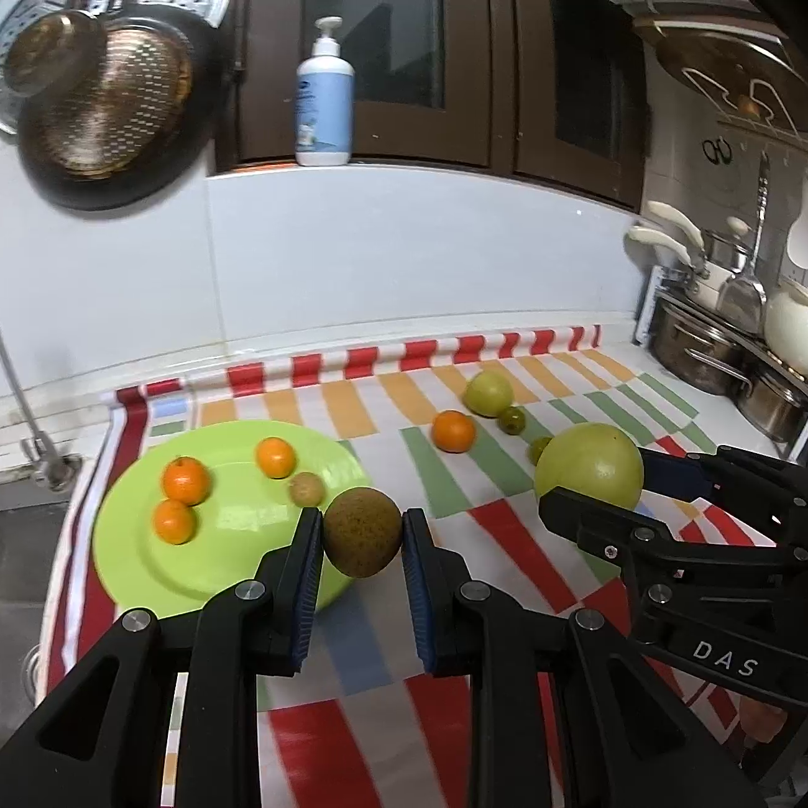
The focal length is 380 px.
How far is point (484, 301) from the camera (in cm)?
48.2
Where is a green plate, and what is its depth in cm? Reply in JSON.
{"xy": [247, 514], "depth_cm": 28.2}
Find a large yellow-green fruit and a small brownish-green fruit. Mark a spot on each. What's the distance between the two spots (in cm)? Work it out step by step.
Large yellow-green fruit: pixel (595, 461), depth ≈ 12.8 cm
Small brownish-green fruit: pixel (360, 517), depth ≈ 10.7 cm
Difference across the image ≈ 9.2 cm
Depth difference = 12.8 - 10.7 = 2.1 cm
Straight-line distance = √(difference across the image² + depth difference²) = √(9.2² + 2.1²) = 9.4 cm
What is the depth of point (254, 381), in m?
0.425
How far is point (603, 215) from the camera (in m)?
0.449
